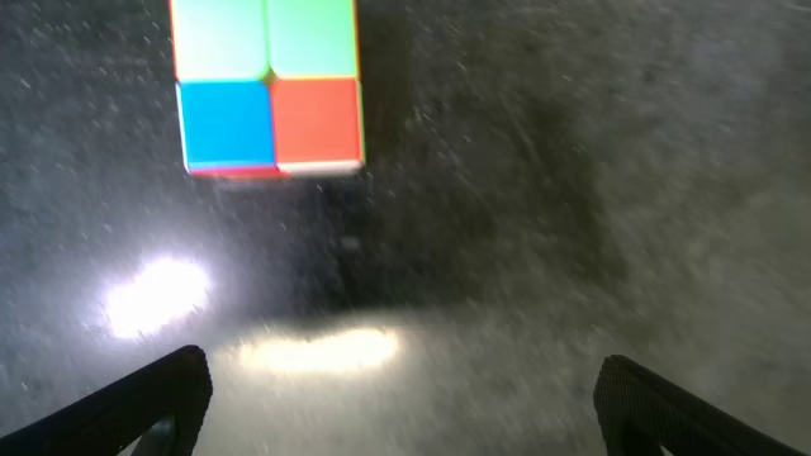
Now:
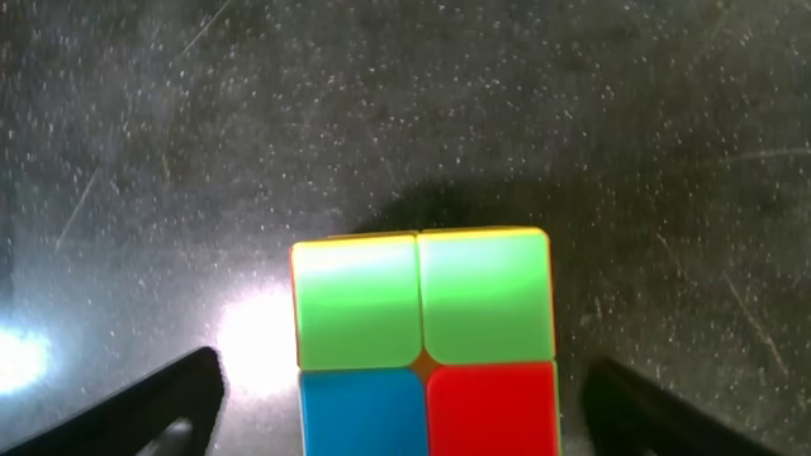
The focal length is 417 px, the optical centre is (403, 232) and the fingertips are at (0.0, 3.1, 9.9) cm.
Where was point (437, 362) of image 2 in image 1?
[278, 77]
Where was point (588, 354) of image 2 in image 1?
[411, 147]
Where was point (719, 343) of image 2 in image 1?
[497, 142]
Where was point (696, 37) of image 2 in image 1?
out of view
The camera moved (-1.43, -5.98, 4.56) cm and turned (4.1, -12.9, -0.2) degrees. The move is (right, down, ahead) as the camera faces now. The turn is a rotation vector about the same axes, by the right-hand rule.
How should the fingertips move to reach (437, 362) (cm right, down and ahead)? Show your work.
In image 1: (278, 77)
Lens distortion: small
With the camera's turn undone = (278, 77) rotated by (-4.1, 12.9, 0.2) degrees = (378, 115)
Parallax in y = 115 - 362 = -247 px
Pixels from centre = 115 - 232 = -117 px
Depth = (focal length * move down - pixels from centre * move ahead) / parallax = (417 * (-5.98) - (-117) * 4.56) / (-247) = (-2493.66 - (-533.52)) / (-247) = -1960.14 / (-247) = 7.9 cm
Right of the camera = (x - centre x) * depth / focal length = (437 - 403) * 7.9 / 417 = 0.6 cm
Down from the camera = (y - centre y) * depth / focal length = (362 - 232) * 7.9 / 417 = 2.5 cm
Offset = (right, down, depth) - fingertips = (0.6, 2.5, 7.9) - (0.0, 3.1, 9.9) = (0.6, -0.6, -2.0) cm
Between the fingers? maybe
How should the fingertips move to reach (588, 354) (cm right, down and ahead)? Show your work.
In image 1: (411, 147)
Lens distortion: small
With the camera's turn undone = (411, 147) rotated by (-4.1, 12.9, 0.2) degrees = (507, 176)
Parallax in y = 176 - 354 = -178 px
Pixels from centre = 176 - 232 = -56 px
Depth = (focal length * move down - pixels from centre * move ahead) / parallax = (417 * (-5.98) - (-56) * 4.56) / (-178) = (-2493.66 - (-255.36)) / (-178) = -2238.3 / (-178) = 12.6 cm
Right of the camera = (x - centre x) * depth / focal length = (588 - 403) * 12.6 / 417 = 5.6 cm
Down from the camera = (y - centre y) * depth / focal length = (354 - 232) * 12.6 / 417 = 3.7 cm
Offset = (right, down, depth) - fingertips = (5.6, 3.7, 12.6) - (0.0, 3.1, 9.9) = (5.6, 0.6, 2.7) cm
Between the fingers? no
